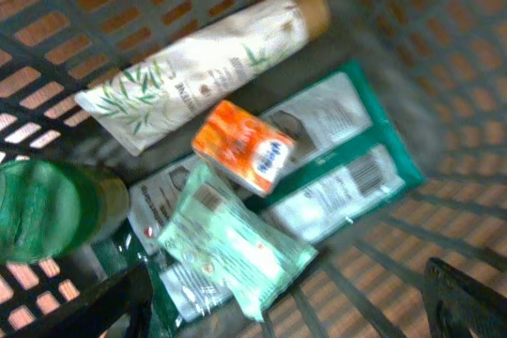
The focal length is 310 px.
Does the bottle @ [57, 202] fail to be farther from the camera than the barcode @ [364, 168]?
yes
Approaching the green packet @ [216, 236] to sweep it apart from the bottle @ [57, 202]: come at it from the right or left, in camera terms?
left
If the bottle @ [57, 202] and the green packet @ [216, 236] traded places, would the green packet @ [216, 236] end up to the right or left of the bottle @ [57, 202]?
left
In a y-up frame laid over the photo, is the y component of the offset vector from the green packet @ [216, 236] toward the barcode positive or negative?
positive
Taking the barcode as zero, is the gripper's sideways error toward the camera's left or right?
left
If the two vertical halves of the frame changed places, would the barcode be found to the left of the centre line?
yes
